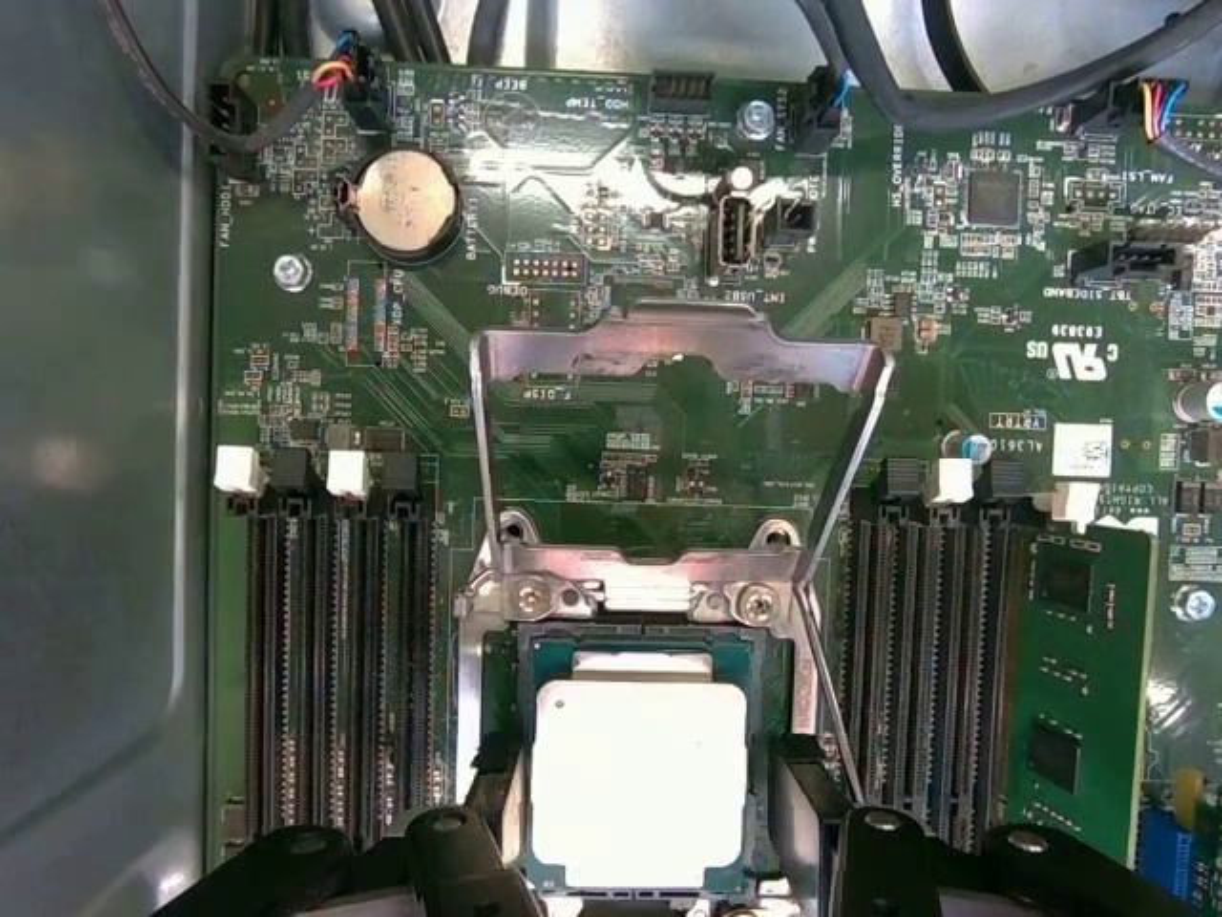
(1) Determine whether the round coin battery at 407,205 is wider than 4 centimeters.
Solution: No
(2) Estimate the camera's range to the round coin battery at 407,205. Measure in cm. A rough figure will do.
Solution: It's roughly 15 centimeters from the lens.
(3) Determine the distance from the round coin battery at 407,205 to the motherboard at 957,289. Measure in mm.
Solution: About 115 millimeters.
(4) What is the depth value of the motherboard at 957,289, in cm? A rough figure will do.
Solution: About 16 centimeters from the camera.
